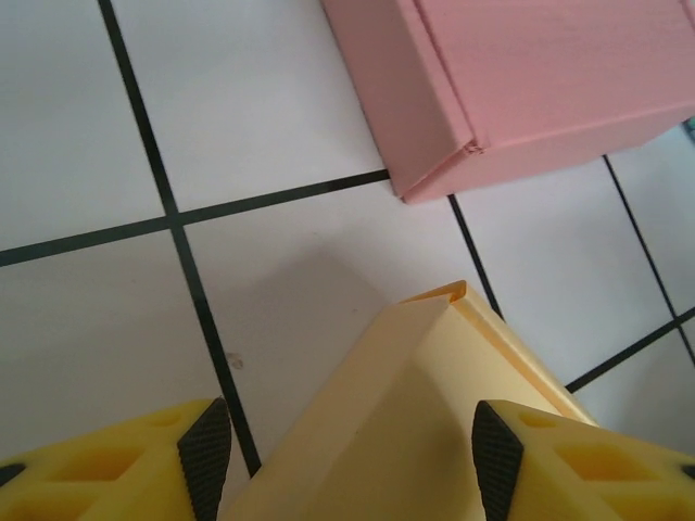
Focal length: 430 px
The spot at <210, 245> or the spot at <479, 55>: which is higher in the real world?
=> spot at <479, 55>
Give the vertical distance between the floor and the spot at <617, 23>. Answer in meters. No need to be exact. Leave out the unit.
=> 0.04
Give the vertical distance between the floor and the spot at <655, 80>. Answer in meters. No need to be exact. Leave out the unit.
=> 0.04
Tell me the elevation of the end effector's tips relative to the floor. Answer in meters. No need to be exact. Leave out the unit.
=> 0.04
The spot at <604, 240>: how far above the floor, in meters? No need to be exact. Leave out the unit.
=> 0.00
